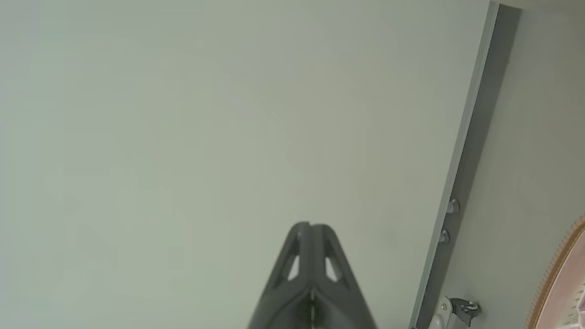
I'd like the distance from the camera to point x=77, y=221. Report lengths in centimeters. 74.9 cm.
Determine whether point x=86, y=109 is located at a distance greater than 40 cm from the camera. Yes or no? Yes.
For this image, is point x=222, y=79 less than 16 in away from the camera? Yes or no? No.
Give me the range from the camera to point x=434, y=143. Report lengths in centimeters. 76.1 cm.
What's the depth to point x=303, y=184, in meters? 0.781 m.
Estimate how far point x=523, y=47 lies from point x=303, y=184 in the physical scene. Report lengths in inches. 19.0 in.
